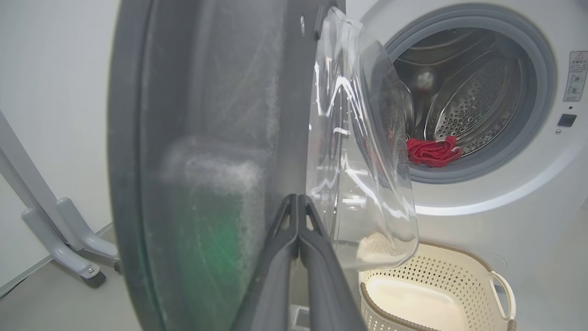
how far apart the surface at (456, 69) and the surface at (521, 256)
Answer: roughly 19.9 inches
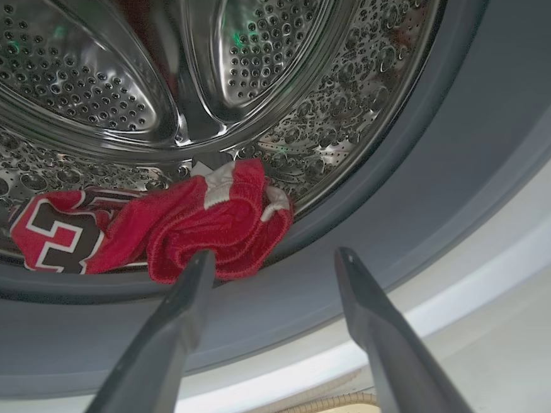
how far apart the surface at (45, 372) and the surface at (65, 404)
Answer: roughly 0.8 inches
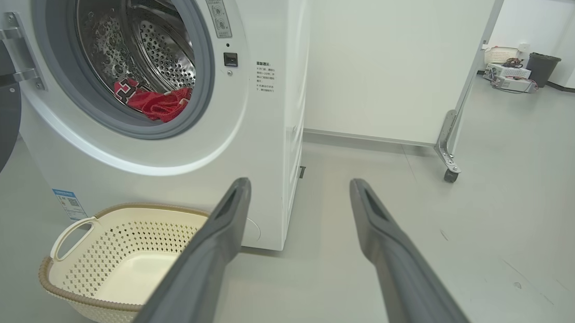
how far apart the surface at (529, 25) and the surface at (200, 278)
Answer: roughly 148.5 inches
